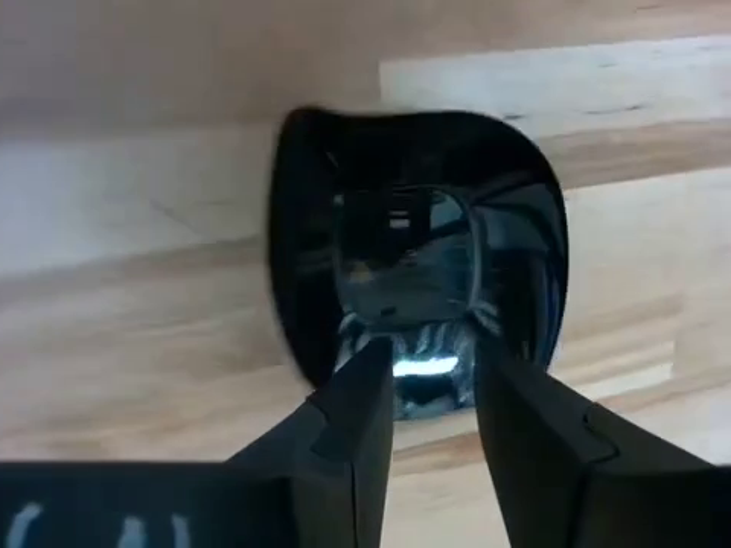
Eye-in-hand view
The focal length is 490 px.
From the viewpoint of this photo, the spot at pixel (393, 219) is 14.1 cm away.
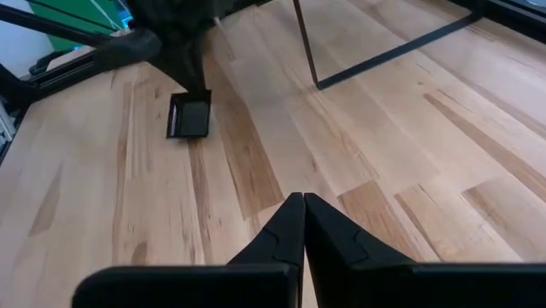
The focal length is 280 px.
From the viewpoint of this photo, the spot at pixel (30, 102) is 57.4 cm away.
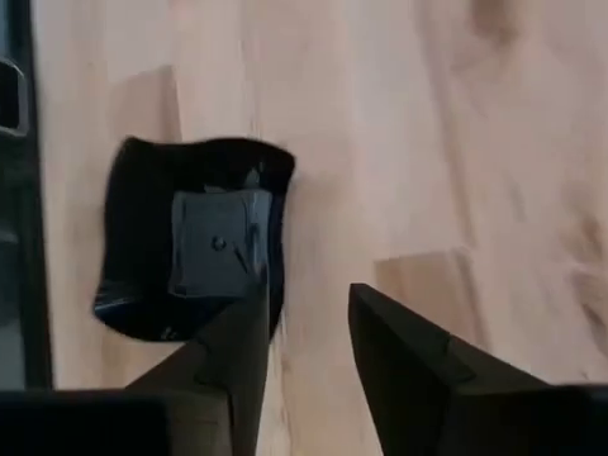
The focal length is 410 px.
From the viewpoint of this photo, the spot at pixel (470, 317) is 17.7 cm away.
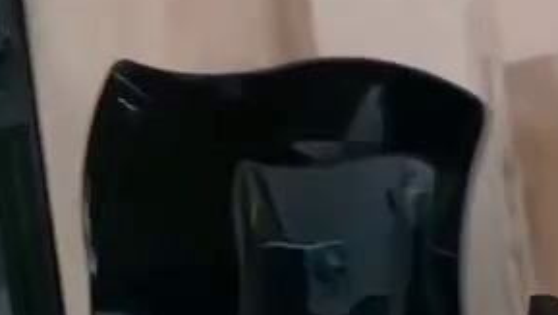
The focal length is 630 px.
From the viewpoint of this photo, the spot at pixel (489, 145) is 13.4 cm away.
